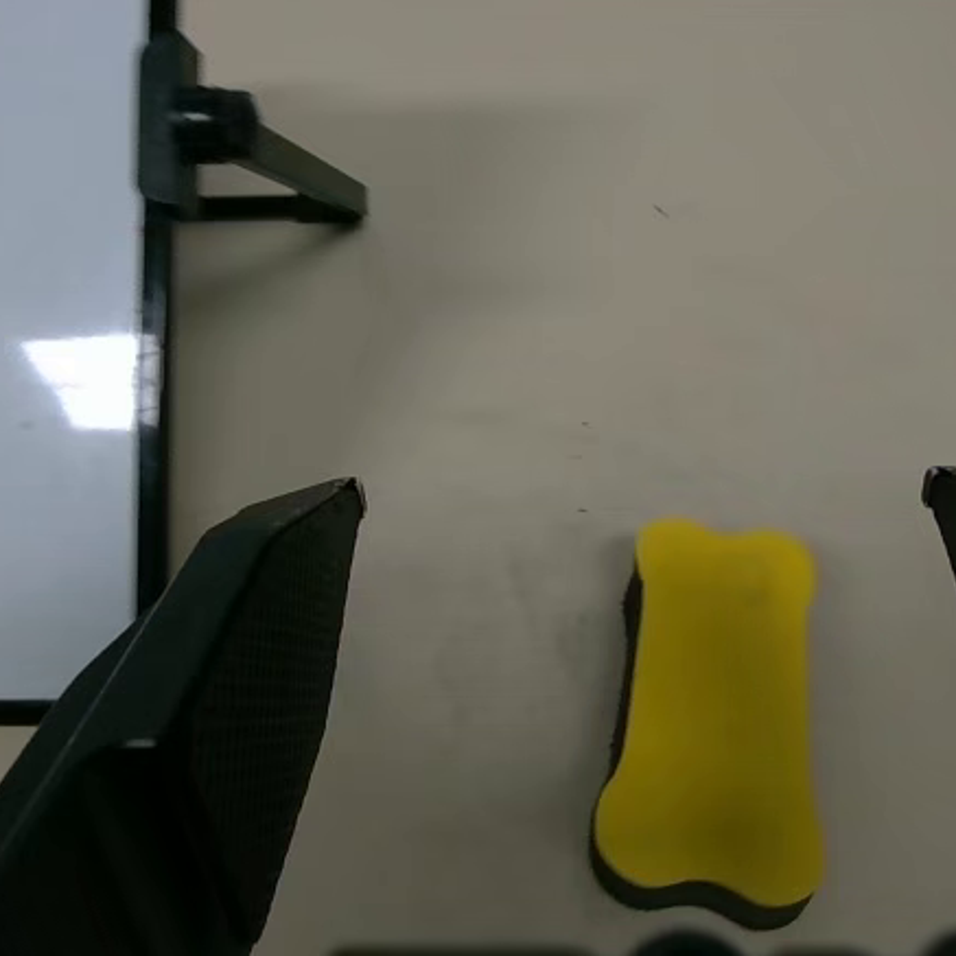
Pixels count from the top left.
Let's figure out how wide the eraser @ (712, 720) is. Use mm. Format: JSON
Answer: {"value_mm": 35}
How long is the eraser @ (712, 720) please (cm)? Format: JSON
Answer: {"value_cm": 7.1}
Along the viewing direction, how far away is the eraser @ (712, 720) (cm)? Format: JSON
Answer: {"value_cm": 16.0}
